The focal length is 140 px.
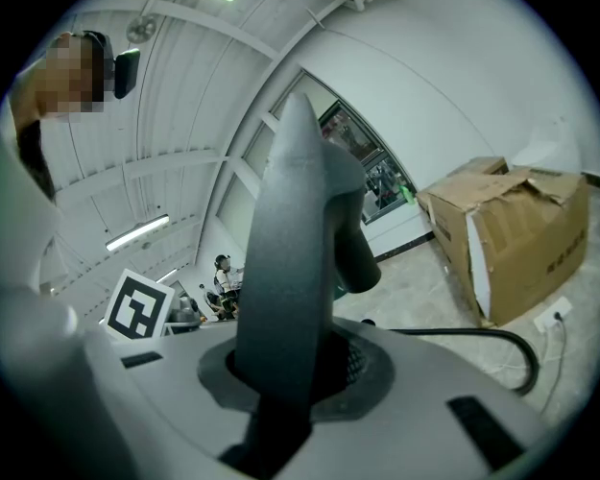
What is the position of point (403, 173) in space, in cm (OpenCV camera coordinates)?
(117.6, -76.0, 135.3)

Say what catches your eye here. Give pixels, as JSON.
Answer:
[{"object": "nozzle", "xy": [286, 252]}, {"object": "torn cardboard box", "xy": [511, 237]}]

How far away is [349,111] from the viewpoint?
52.76 inches

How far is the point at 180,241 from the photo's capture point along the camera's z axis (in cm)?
349.7

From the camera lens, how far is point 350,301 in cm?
143.6

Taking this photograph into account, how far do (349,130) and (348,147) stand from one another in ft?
0.714

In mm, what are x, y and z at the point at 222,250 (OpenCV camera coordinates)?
(-2095, 271, 3627)

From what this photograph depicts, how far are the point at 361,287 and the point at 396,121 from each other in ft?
5.502

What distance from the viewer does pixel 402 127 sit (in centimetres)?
97.7

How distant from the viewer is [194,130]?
1450 millimetres

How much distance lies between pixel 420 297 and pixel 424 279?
183 mm

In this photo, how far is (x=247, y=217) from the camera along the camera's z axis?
281.5cm

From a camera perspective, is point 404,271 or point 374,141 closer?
point 404,271

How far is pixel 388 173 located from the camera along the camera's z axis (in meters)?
1.481

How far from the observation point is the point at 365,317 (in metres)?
1.107

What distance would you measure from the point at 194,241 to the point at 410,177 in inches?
214.02

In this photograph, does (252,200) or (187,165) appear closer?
(187,165)

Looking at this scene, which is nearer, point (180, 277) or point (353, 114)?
point (353, 114)
